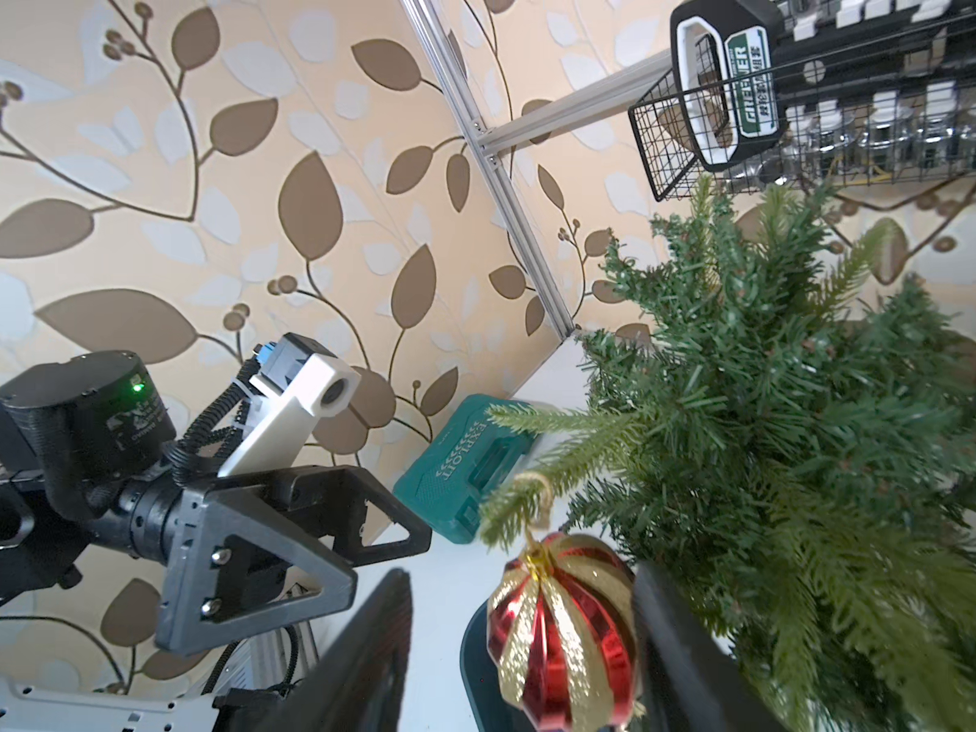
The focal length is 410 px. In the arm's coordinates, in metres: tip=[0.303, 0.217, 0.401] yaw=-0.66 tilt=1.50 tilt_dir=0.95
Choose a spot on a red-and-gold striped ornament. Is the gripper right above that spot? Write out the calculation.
Red-and-gold striped ornament: at (563, 626)
Where the gripper would land: (615, 724)
Error right in the picture: about -0.007 m
Error up in the picture: about 0.019 m
Picture right, in the arm's axes = (cos(yaw), sin(yaw)) = (cos(-0.66), sin(-0.66)) = (0.790, -0.613)
Picture up, in the arm's axes = (-sin(yaw), cos(yaw)) = (0.613, 0.790)
Move = error right * picture right + error up * picture up = -0.007 * (0.790, -0.613) + 0.019 * (0.613, 0.790) = (0.006, 0.019) m
Target = tip + move = (0.303, 0.217) + (0.006, 0.019) = (0.309, 0.236) m
Distance to move = sqrt(0.006^2 + 0.019^2) = 0.01992 m
Lined up (within 0.02 m)? 0.01992 < 0.02, so yes
